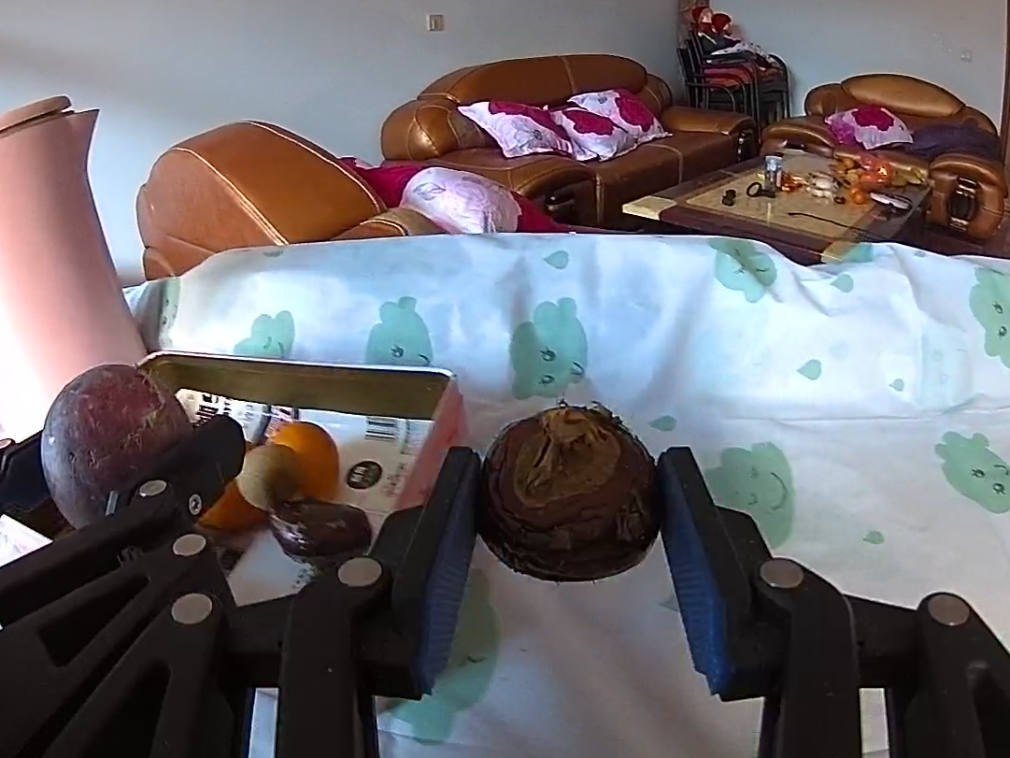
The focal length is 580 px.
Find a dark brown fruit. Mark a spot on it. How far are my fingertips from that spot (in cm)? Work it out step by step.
Where the fingertips would meet: pixel (570, 473), depth ≈ 12.9 cm
Dark brown fruit: pixel (570, 504), depth ≈ 10.5 cm
Ahead = object depth − fingertip depth = 10.5 − 12.9 = -2.4 cm
Right of the fingertips ≈ 0.0 cm
Down from the fingertips ≈ -0.1 cm
Straight-line distance = √(ahead² + right² + down²) = √((-2.4)² + 0.0² + (-0.1)²) = 2.4 cm
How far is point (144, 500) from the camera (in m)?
0.095
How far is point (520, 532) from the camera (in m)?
0.105
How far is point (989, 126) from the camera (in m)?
2.811
